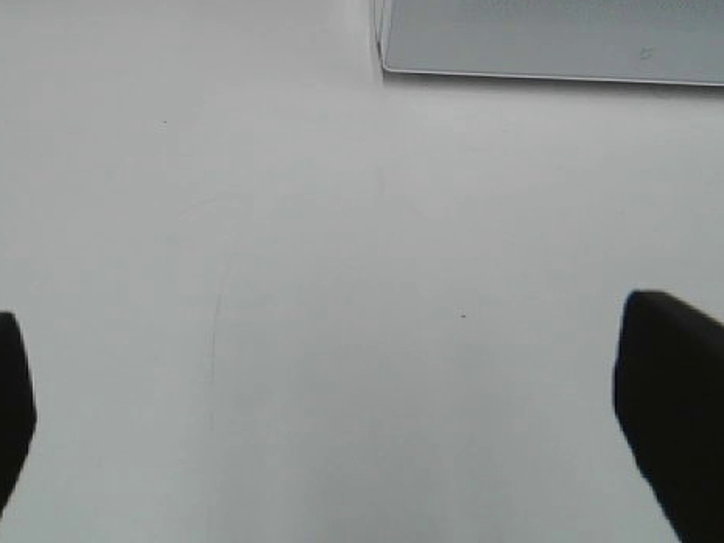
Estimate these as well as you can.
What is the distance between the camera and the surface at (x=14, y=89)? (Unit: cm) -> About 50.3 cm
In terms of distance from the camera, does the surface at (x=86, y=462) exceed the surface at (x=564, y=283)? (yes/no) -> No
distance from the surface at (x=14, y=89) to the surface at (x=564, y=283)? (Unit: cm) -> About 37.7 cm
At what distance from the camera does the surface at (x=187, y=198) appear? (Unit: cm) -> About 46.2 cm
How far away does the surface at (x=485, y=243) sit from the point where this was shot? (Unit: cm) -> About 46.2 cm
